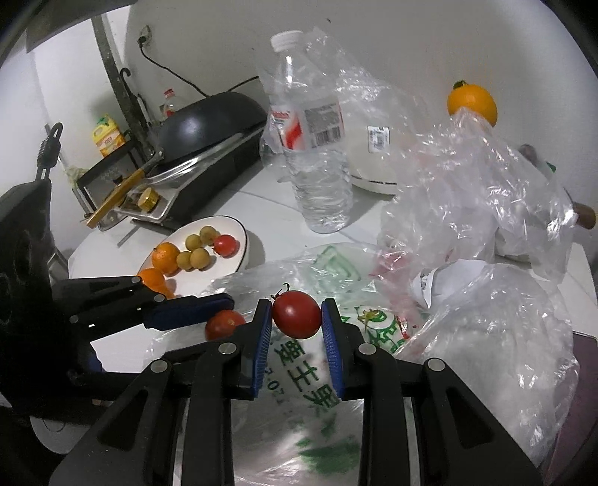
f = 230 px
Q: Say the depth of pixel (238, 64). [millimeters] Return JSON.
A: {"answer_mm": 491}
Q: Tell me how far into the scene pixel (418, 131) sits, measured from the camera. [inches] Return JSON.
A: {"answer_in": 9.0}
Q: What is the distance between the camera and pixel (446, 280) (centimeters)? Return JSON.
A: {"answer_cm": 12.7}
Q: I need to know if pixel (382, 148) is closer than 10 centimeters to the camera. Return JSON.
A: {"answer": false}
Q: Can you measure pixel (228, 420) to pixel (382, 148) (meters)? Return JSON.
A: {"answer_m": 0.300}
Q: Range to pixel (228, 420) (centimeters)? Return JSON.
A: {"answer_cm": 5.0}
